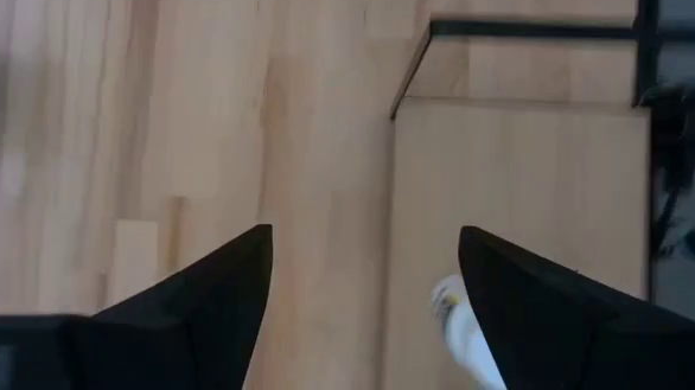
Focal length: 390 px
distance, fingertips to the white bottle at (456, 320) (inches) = 6
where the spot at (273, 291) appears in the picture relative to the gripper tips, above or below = below
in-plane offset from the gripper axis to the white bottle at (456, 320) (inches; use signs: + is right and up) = 3, -4
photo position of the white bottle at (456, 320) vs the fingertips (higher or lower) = lower
